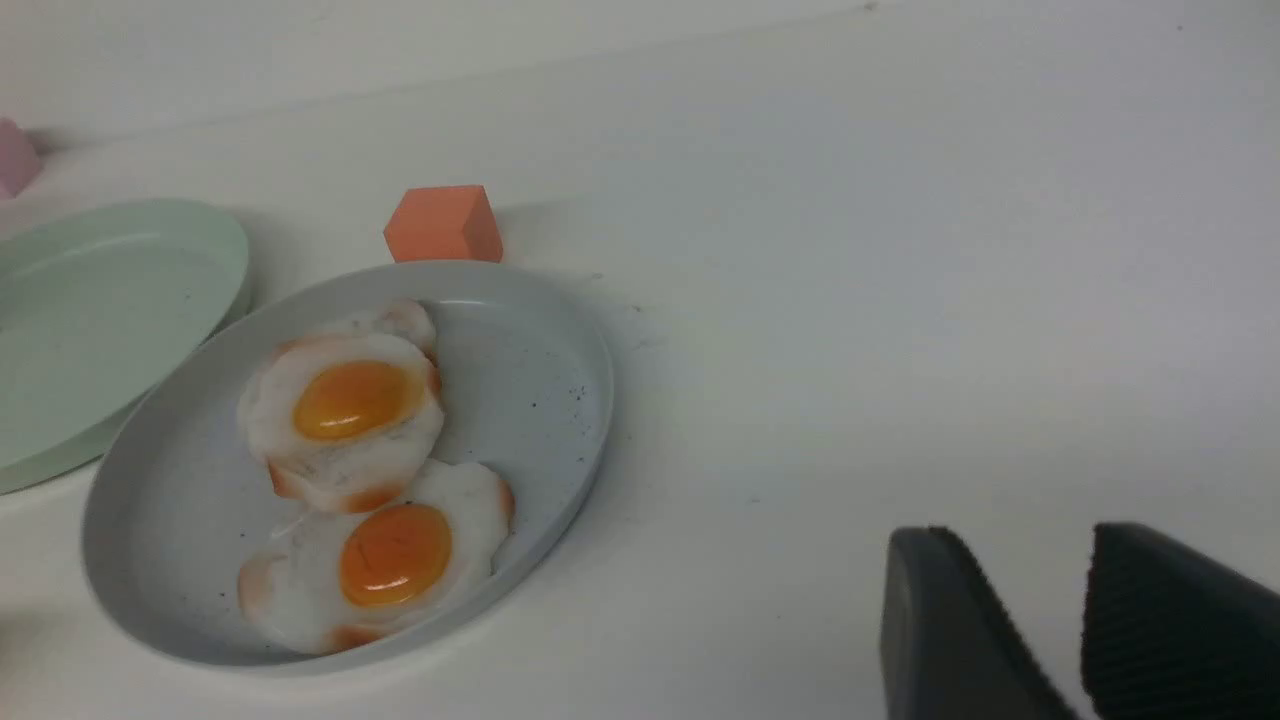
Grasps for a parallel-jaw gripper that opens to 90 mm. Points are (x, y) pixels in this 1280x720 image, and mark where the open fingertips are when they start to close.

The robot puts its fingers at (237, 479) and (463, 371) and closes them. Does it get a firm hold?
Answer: Yes

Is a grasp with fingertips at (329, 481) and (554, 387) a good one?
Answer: No

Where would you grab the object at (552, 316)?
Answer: [[250, 508], [476, 382]]

